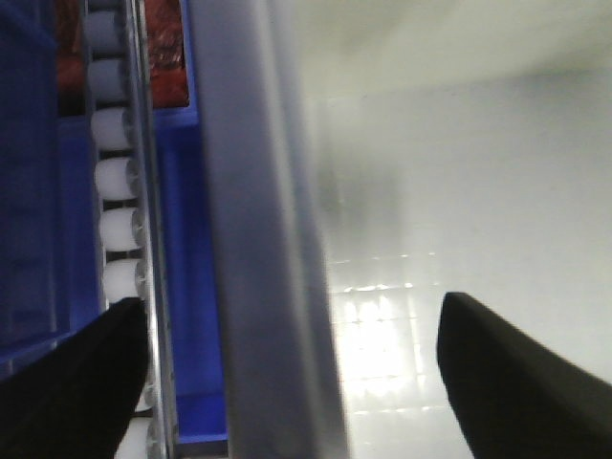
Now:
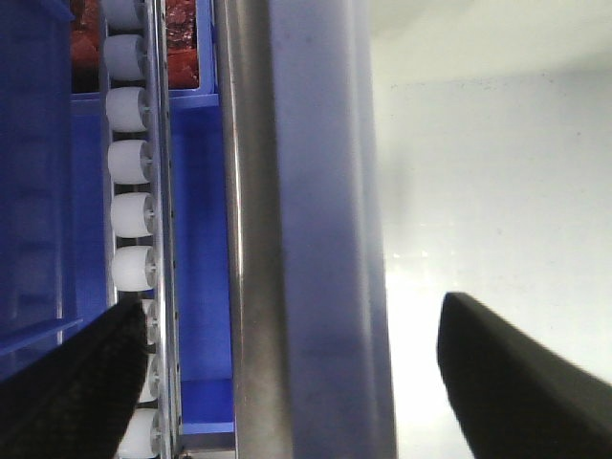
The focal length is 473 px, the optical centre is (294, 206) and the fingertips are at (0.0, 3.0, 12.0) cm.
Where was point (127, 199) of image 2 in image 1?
[116, 214]
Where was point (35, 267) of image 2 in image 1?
[29, 283]
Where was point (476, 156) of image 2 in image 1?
[449, 159]
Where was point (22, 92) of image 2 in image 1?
[10, 116]
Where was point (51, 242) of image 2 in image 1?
[42, 259]
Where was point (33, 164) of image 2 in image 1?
[24, 185]
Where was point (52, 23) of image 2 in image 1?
[38, 51]
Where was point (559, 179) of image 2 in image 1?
[529, 178]
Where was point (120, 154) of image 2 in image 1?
[106, 171]
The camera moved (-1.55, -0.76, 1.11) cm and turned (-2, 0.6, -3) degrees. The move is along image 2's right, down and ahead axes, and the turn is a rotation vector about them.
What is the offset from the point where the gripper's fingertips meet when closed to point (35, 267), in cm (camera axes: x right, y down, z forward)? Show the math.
Same point in image 1: (29, 283)
Lens distortion: small
Corrected for the turn = (29, 283) rotated by (2, -0.6, 3) degrees = (20, 252)
Disparity in x = 20 − 35 = -15 px
Pixels from centre = 20 − 294 = -274 px
Depth = (focal length × move right − pixels from centre × move ahead) ÷ disparity = (473 × (-1.55) − (-274) × 1.11) ÷ (-15) = (-733.15 − (-304.14)) ÷ (-15) = -429.01 ÷ (-15) = 28.6 cm
Right of the camera ≈ -15.5 cm
Down from the camera ≈ 3.7 cm
From the fingertips = (right, down, depth) − fingertips = (-15.5, 3.7, 28.6) − (0.0, 3.0, 12.0) = (-15.5, 0.7, 16.6) cm
Is that point where the fingertips would close? no
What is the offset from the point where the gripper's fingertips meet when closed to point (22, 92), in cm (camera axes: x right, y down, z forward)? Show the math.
Same point in image 1: (10, 116)
Lens distortion: small
Corrected for the turn = (10, 116) rotated by (2, -0.6, 3) degrees = (7, 83)
Disparity in x = 7 − 22 = -15 px
Pixels from centre = 7 − 294 = -287 px
Depth = (focal length × move right − pixels from centre × move ahead) ÷ disparity = (473 × (-1.55) − (-287) × 1.11) ÷ (-15) = (-733.15 − (-318.57)) ÷ (-15) = -414.58 ÷ (-15) = 27.6 cm
Right of the camera ≈ -15.7 cm
Down from the camera ≈ -6.6 cm
From the fingertips = (right, down, depth) − fingertips = (-15.7, -6.6, 27.6) − (0.0, 3.0, 12.0) = (-15.7, -9.6, 15.6) cm
Is that point where the fingertips would close? no
